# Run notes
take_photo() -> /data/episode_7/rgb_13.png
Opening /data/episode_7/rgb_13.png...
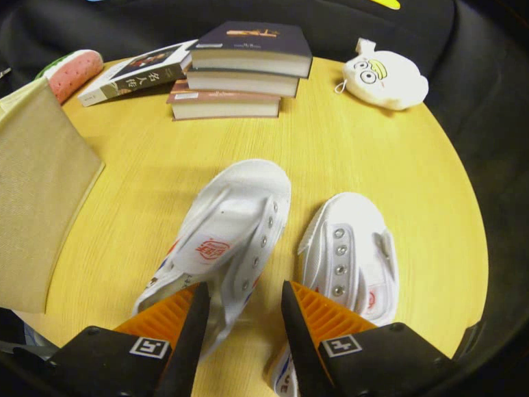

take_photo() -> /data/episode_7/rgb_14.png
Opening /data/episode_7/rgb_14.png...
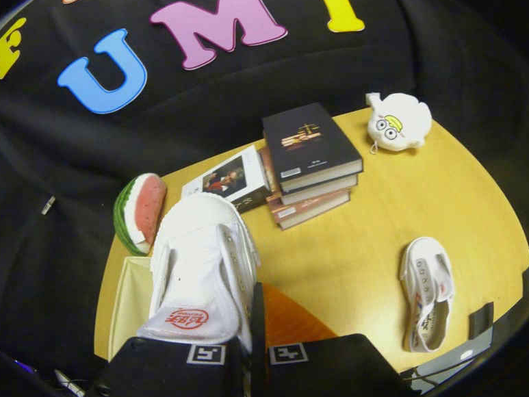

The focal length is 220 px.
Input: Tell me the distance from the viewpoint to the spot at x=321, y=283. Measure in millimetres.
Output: around 374 millimetres
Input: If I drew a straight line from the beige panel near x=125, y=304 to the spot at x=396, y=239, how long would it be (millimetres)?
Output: around 519 millimetres
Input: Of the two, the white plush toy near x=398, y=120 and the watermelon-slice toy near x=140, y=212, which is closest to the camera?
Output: the white plush toy
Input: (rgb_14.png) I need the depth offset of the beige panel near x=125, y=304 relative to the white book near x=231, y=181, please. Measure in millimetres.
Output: around -231 millimetres
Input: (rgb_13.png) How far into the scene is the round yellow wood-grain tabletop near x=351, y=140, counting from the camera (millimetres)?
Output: around 316 millimetres
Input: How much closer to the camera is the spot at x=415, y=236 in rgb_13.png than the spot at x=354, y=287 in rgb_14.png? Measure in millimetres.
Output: 111 millimetres
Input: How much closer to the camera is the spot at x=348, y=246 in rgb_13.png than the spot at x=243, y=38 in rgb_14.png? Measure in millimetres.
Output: 343 millimetres
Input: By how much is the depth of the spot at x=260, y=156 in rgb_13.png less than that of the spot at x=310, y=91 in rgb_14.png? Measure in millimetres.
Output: 428 millimetres
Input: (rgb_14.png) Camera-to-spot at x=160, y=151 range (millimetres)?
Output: around 790 millimetres
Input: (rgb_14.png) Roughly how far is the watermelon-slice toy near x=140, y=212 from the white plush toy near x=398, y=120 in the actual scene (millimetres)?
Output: around 729 millimetres
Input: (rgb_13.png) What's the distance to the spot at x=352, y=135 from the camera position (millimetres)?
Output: around 322 millimetres
